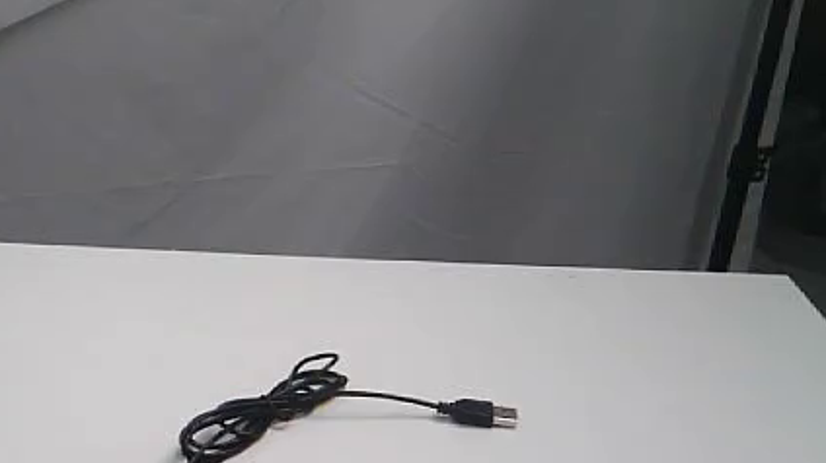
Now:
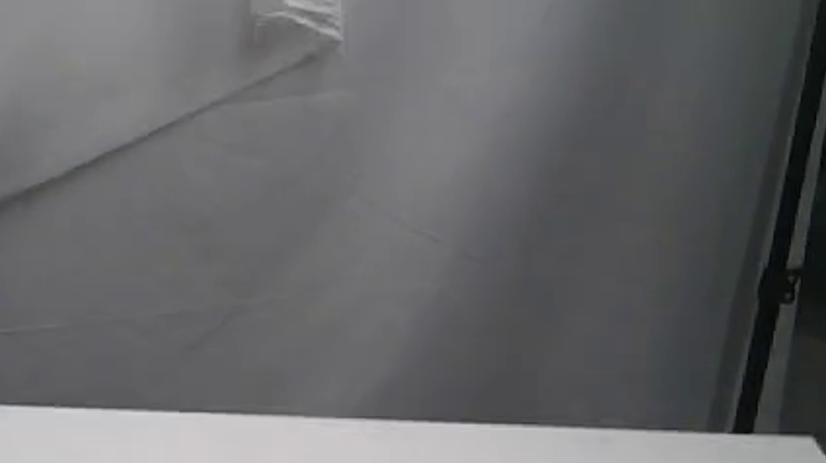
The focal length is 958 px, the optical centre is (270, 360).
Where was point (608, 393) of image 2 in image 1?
hidden
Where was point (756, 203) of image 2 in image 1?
[730, 80]
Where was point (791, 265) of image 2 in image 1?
[763, 143]
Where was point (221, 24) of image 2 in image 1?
out of view
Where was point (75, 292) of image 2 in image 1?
[19, 162]
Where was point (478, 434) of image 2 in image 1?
[442, 271]
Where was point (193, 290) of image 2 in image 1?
[146, 163]
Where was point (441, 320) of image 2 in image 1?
[404, 200]
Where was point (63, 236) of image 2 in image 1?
[6, 98]
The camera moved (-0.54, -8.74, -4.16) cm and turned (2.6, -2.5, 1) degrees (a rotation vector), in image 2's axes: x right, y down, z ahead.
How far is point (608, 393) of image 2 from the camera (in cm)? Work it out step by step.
Same point in image 1: hidden, so can't triangulate
Depth by eye ≈ 116.5 cm
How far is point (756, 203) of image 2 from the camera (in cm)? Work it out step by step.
Same point in image 1: (730, 80)
Lens distortion: small
Without the rotation = (730, 80) rotated by (-2.6, 2.5, -1) degrees = (772, 113)
Parallax in y = 113 - 203 = -90 px
Pixels from centre = 113 - 360 = -247 px
Depth = (focal length · move down - pixels from centre · move ahead) / parallax = (958 · (-8.74) - (-247) · (-4.16)) / (-90) = (-8372.92 - 1027.52) / (-90) = -9400.44 / (-90) = 104.4 cm
